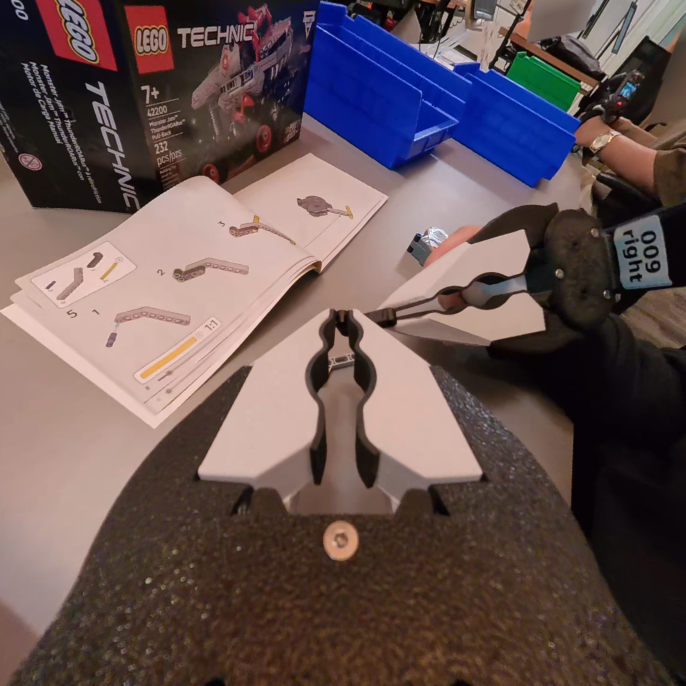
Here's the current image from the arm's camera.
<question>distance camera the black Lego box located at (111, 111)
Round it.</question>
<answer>The black Lego box located at (111, 111) sits about 19 cm away.</answer>
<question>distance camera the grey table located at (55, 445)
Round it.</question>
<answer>The grey table located at (55, 445) sits about 15 cm away.</answer>
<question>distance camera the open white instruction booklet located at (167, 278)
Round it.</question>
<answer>The open white instruction booklet located at (167, 278) sits about 22 cm away.</answer>
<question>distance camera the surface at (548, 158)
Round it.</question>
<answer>The surface at (548, 158) sits about 58 cm away.</answer>
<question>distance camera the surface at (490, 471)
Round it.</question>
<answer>The surface at (490, 471) sits about 7 cm away.</answer>
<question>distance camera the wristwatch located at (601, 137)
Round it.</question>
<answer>The wristwatch located at (601, 137) sits about 81 cm away.</answer>
